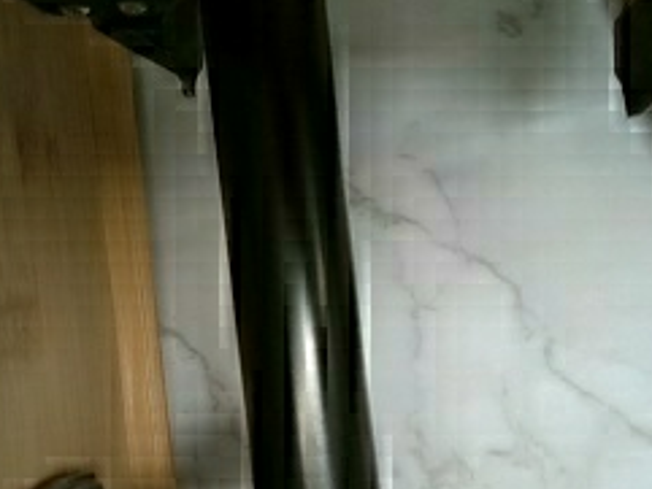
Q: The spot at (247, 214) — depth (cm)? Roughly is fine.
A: Approx. 14 cm.
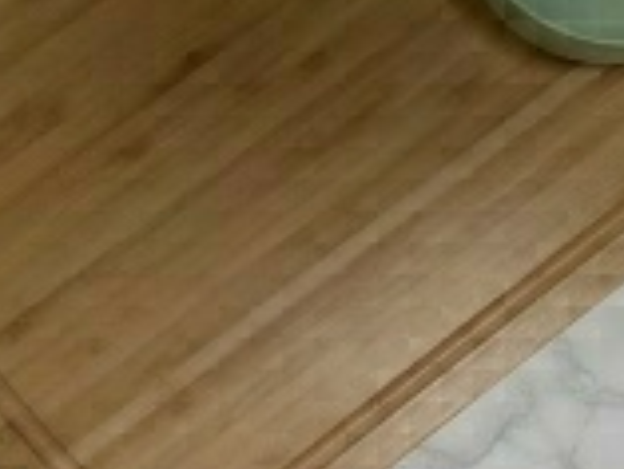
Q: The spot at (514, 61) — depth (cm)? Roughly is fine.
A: Approx. 47 cm.
